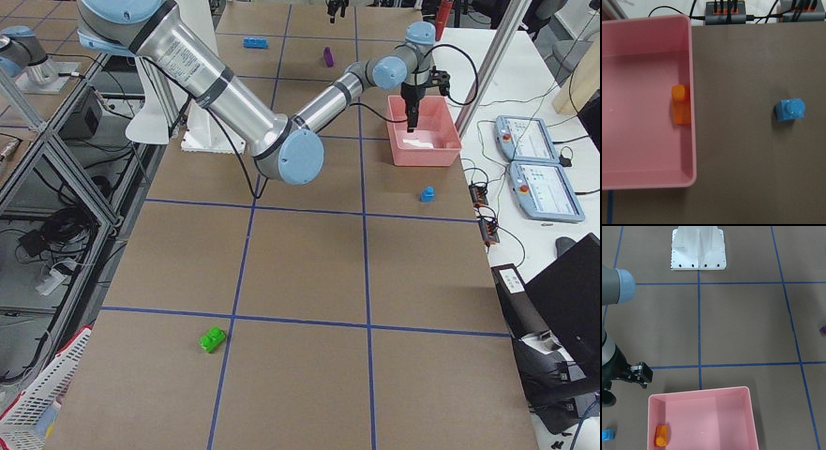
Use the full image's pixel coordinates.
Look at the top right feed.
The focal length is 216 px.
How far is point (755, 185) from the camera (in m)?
0.366
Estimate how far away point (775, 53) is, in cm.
39.8
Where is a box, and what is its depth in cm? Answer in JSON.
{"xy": [623, 112], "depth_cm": 39.9}
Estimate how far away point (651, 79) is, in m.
0.405
